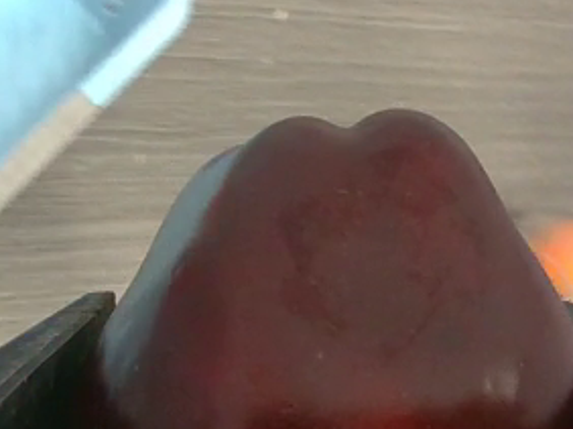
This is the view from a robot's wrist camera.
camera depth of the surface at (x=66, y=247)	0.379 m
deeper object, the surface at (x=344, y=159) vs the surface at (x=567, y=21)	the surface at (x=567, y=21)
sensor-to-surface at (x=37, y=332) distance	0.124 m
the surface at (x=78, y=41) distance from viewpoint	0.390 m
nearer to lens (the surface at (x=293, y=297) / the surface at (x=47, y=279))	the surface at (x=293, y=297)
